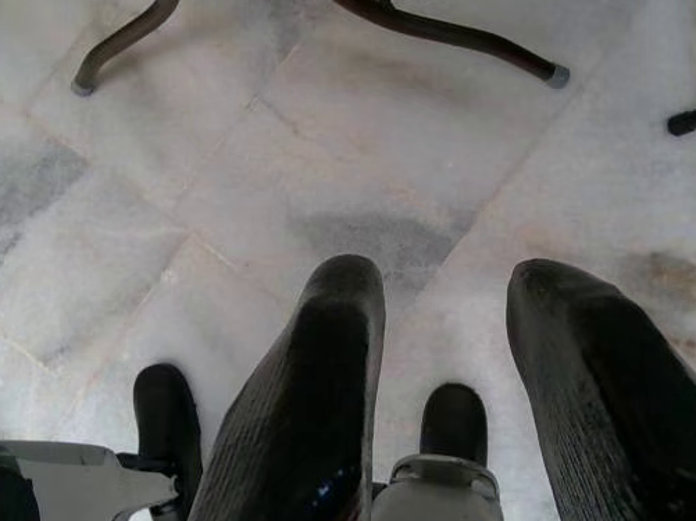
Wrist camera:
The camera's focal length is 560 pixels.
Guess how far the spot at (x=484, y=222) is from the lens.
~659 millimeters

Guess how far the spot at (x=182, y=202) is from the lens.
~724 millimeters

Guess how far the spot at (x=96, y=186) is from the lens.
~749 millimeters

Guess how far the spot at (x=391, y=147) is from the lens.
~690 millimeters

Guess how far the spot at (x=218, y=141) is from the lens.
~728 millimeters

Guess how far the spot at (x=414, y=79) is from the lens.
~696 millimeters

